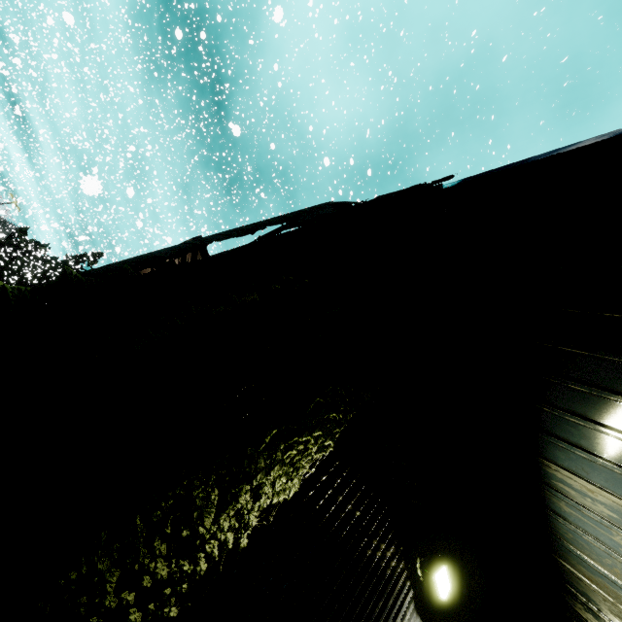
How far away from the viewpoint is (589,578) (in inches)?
175

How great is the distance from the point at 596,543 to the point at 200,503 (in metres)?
5.36

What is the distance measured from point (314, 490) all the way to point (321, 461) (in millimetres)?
237

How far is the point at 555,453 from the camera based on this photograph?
4160 millimetres

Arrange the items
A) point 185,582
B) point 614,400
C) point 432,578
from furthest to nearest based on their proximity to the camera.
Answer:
point 432,578 > point 614,400 > point 185,582

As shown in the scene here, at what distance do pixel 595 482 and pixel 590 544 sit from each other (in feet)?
3.84

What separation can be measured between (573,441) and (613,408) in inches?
31.7

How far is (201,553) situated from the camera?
70.9 inches

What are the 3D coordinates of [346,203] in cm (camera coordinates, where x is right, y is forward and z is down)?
(34, 300, -104)

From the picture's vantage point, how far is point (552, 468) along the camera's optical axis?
169 inches

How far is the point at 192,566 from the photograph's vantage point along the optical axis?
1.77 metres

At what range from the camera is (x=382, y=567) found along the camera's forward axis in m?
3.33

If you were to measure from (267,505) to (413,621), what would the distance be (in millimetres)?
3092

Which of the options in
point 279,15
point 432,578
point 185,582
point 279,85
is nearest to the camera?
point 185,582

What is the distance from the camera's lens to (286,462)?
2234 mm

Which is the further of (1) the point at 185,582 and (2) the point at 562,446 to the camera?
(2) the point at 562,446

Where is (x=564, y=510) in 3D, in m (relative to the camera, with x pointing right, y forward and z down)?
(3.57, 4.38, 2.81)

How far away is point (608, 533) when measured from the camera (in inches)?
153

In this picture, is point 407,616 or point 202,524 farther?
point 407,616

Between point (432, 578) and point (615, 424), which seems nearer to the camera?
point (615, 424)

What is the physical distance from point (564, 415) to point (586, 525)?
1685 millimetres

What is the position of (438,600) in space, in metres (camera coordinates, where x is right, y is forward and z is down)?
(1.65, 4.01, 3.73)

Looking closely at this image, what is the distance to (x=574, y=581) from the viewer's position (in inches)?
185
